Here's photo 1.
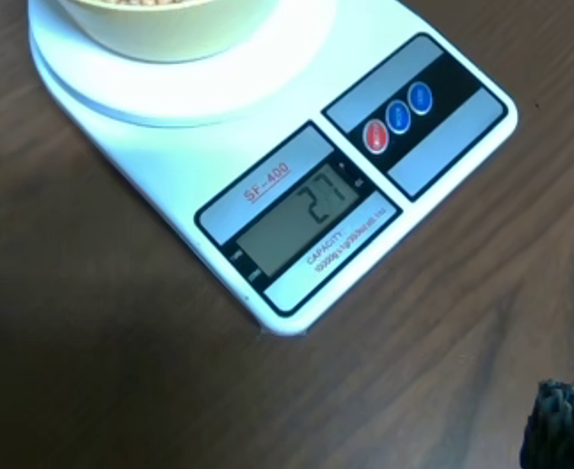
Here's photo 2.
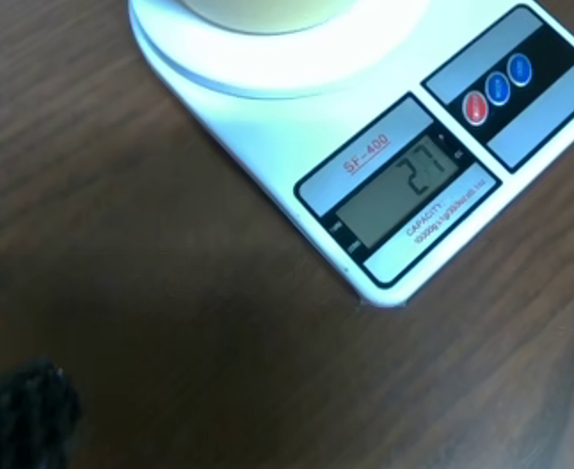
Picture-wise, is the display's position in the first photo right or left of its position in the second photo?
left
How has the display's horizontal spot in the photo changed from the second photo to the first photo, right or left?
left
